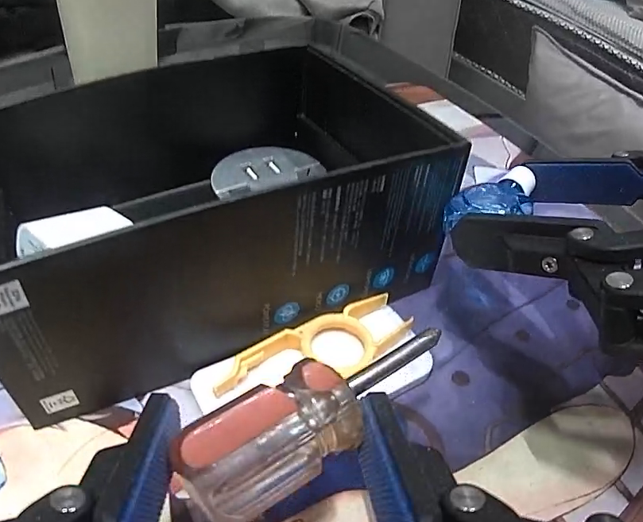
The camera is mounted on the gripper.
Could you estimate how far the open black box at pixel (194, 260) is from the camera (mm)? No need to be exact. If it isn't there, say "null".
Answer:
136 millimeters
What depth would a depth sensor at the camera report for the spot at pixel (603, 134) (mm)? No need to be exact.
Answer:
596 millimeters
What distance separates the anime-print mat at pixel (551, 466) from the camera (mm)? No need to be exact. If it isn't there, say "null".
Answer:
155 millimeters
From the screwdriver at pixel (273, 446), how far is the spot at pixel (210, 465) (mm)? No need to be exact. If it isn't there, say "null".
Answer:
15 millimeters
